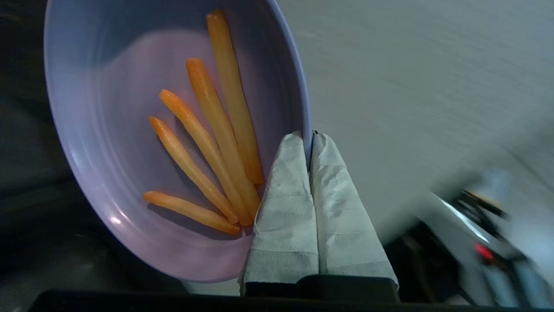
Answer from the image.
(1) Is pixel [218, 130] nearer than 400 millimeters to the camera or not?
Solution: Yep.
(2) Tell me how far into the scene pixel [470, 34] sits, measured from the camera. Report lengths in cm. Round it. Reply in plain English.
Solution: Looking through the camera, pixel [470, 34] is about 19 centimeters away.
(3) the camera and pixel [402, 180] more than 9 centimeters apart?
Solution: Yep.
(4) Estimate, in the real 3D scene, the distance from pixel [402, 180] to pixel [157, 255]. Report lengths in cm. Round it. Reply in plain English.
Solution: Going straight from pixel [402, 180] to pixel [157, 255] covers 19 centimeters.
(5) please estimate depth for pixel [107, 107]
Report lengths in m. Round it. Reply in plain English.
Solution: From where the picture was taken, pixel [107, 107] is about 0.20 meters away.
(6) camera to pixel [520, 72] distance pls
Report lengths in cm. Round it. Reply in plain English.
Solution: Pixel [520, 72] has a depth from the camera of 18 centimeters.
